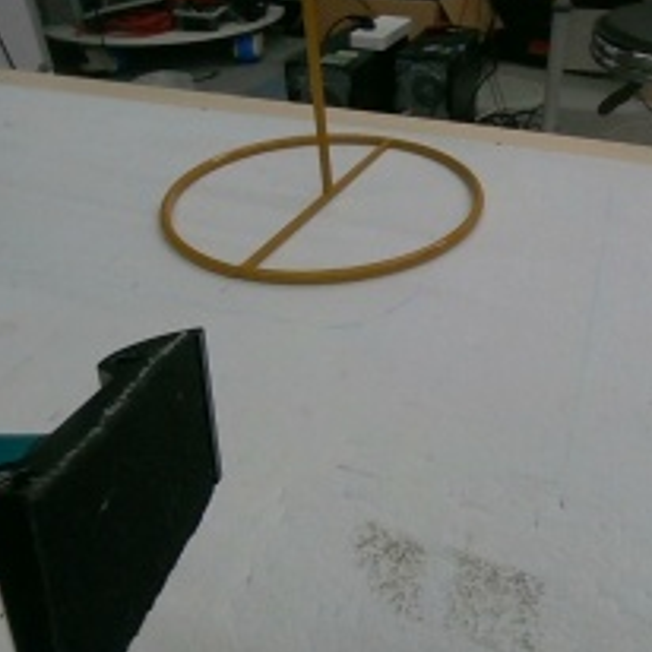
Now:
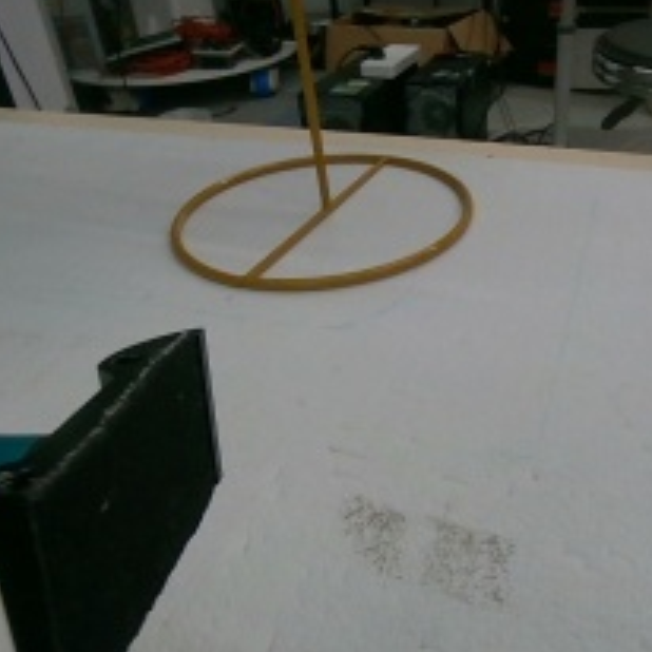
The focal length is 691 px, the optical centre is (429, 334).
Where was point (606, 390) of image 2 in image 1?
[633, 409]
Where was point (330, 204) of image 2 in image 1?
[332, 188]
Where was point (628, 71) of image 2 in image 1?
[626, 55]
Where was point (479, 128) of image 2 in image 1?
[469, 105]
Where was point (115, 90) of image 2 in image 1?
[92, 48]
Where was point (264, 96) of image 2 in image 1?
[247, 62]
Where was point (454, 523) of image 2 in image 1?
[477, 557]
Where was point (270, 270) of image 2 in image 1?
[268, 260]
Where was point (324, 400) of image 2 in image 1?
[331, 410]
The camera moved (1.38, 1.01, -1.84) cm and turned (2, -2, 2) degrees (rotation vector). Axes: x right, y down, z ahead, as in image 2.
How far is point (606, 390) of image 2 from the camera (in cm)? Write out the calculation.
Same point in image 1: (633, 409)
Lens distortion: small
With the camera's turn undone = (633, 409) rotated by (-2, 2, -2) degrees = (663, 427)
Disparity in x = 663 - 606 = 57 px
Pixels from centre = 663 - 429 = 234 px
Depth = (focal length × move right - pixels from centre × move ahead) / disparity = (691 × 1.38 - 234 × (-1.84)) / 57 = (953.58 - (-430.56)) / 57 = 1384.14 / 57 = 24.3 cm
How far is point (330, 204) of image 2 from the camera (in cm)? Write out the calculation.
Same point in image 1: (332, 188)
Lens distortion: small
With the camera's turn undone = (332, 188) rotated by (-2, 2, -2) degrees = (352, 217)
Disparity in x = 352 - 330 = 22 px
Pixels from centre = 352 - 429 = -77 px
Depth = (focal length × move right - pixels from centre × move ahead) / disparity = (691 × 1.38 - (-77) × (-1.84)) / 22 = (953.58 - 141.68) / 22 = 811.9 / 22 = 36.9 cm
